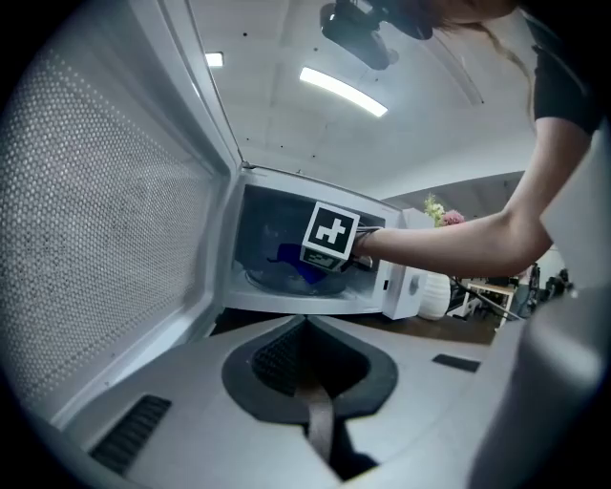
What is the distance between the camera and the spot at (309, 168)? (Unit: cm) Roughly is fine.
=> 497
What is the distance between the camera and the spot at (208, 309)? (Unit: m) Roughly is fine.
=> 0.15
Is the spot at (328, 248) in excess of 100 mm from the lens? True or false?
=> True
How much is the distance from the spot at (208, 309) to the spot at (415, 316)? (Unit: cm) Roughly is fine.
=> 47
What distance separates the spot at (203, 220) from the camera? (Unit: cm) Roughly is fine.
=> 14
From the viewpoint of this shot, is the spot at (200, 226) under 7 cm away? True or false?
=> False
